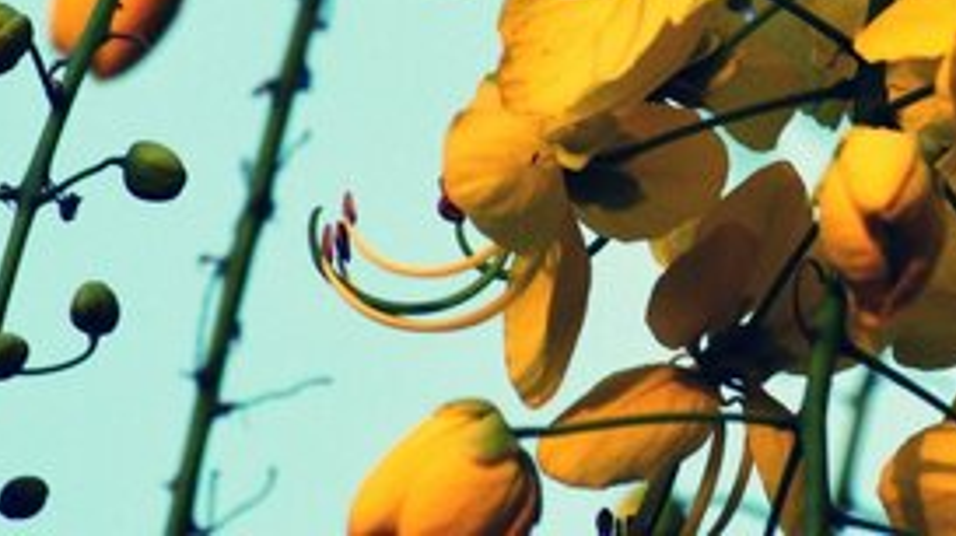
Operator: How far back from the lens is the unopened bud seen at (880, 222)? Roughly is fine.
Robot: Depth: 545 mm.
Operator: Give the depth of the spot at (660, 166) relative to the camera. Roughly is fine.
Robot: Roughly 587 mm.
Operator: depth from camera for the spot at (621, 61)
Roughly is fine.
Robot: Estimated at 572 mm.
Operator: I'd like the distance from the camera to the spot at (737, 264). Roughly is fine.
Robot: The spot at (737, 264) sits about 583 mm away.
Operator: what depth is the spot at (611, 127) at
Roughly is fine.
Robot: The depth is 585 mm.
